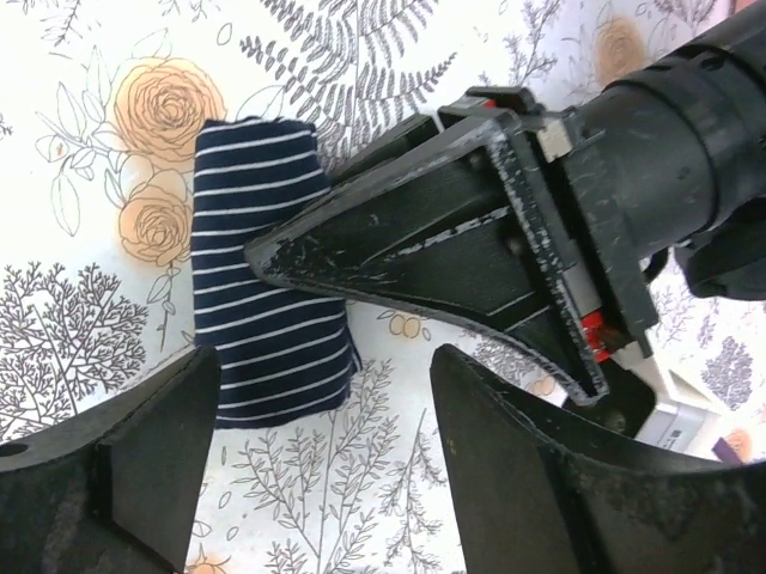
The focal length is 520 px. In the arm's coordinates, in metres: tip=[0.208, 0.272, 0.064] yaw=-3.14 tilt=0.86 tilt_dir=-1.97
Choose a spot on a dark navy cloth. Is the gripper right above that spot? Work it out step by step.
Dark navy cloth: pixel (278, 331)
Where the gripper would land: (286, 337)
Error right in the image ≈ -0.003 m
Error up in the image ≈ 0.002 m
Image right, in the arm's axes = (cos(yaw), sin(yaw)) = (cos(-3.14), sin(-3.14)) = (-1.000, -0.002)
Image up, in the arm's axes = (-sin(yaw), cos(yaw)) = (0.002, -1.000)
Move = error right · image right + error up · image up = -0.003 · (-1.000, -0.002) + 0.002 · (0.002, -1.000) = (0.003, -0.002) m
New position = tip + move = (0.208, 0.272) + (0.003, -0.002) = (0.211, 0.270) m
Length of the move = √(0.003² + (-0.002)²) = 0.004 m
Lined up (within 0.02 m)? 0.004 < 0.02, so yes
